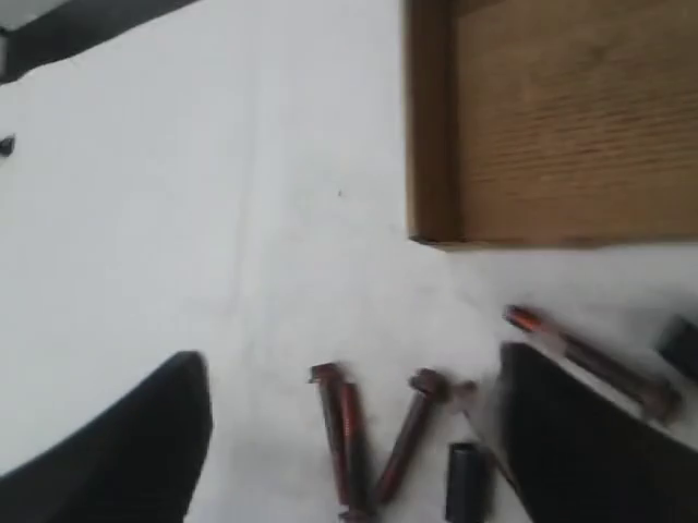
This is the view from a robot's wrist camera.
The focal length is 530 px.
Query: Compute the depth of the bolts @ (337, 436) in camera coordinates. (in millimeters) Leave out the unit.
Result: 282
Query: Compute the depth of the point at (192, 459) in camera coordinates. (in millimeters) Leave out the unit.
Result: 100
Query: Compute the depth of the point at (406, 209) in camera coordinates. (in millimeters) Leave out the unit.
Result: 297
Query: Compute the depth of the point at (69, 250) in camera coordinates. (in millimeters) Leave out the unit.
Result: 398
